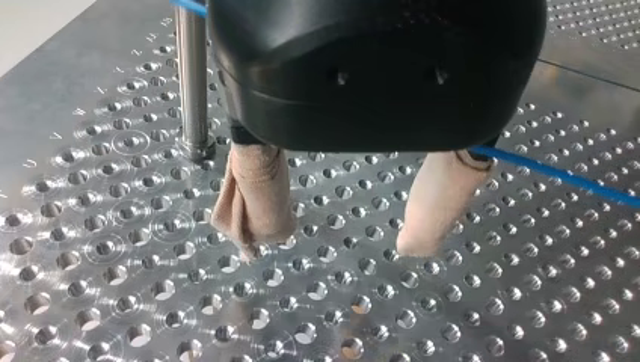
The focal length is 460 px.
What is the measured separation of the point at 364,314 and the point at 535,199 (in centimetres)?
13.2

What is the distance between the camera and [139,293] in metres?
0.185

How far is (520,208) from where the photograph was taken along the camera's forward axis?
25.6cm

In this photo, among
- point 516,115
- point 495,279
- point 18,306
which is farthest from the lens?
point 516,115

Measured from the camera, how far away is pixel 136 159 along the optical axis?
22.9 cm

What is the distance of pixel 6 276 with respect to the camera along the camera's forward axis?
179mm

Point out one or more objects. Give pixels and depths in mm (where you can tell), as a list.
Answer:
- cable [557,175]
- post [192,83]: 203 mm

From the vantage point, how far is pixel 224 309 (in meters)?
0.187

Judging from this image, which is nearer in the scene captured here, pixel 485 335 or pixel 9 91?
pixel 485 335

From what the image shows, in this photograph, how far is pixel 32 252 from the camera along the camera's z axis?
18.7 centimetres

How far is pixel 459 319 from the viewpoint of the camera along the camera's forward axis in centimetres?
20.5

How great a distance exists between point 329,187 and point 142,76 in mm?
129

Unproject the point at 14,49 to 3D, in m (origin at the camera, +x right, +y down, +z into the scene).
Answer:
(-0.178, -0.084, 0.263)

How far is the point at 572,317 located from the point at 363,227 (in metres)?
0.107

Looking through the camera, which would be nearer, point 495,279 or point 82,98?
point 495,279

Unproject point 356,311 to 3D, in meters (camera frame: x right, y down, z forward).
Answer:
(0.014, 0.050, 0.198)

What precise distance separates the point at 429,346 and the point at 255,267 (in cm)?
8.1

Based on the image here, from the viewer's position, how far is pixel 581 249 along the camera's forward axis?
0.810 feet
